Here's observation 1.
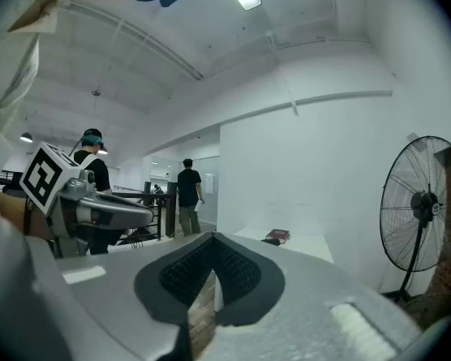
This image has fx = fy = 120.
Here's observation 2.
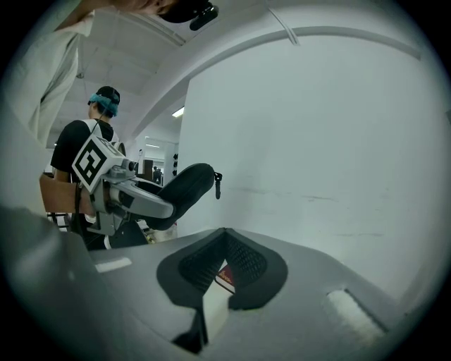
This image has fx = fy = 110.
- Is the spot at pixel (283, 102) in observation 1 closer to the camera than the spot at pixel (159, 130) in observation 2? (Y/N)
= Y
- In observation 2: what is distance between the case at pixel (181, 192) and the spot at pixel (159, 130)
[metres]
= 4.33
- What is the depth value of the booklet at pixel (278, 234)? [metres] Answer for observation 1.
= 0.93
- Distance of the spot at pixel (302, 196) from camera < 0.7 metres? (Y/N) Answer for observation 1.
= N
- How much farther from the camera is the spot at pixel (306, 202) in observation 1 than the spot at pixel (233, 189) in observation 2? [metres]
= 0.48
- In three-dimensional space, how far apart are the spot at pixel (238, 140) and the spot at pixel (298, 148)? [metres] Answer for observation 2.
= 0.29
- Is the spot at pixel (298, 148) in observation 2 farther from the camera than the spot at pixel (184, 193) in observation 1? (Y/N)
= N
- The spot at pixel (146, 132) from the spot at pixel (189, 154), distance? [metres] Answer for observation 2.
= 3.80
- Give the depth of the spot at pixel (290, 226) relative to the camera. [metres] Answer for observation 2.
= 0.40
